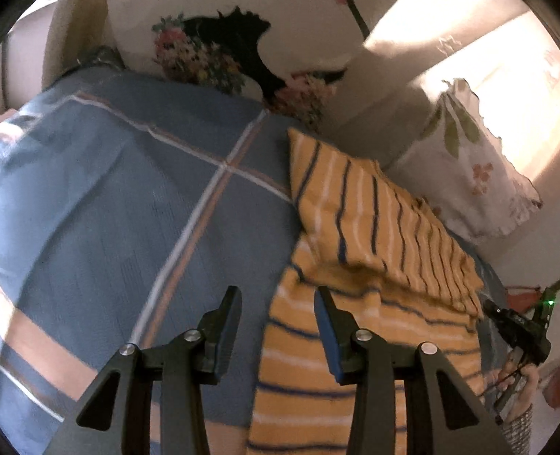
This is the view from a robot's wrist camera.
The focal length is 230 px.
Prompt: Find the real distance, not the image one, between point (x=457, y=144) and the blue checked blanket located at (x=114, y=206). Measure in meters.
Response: 0.449 meters

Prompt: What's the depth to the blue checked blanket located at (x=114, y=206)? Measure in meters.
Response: 0.128 meters

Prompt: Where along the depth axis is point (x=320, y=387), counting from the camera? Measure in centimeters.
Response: 11.5 centimeters

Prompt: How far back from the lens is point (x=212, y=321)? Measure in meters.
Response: 0.084 meters

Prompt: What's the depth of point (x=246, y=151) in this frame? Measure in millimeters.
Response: 221 millimeters

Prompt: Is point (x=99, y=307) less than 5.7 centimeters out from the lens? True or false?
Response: false

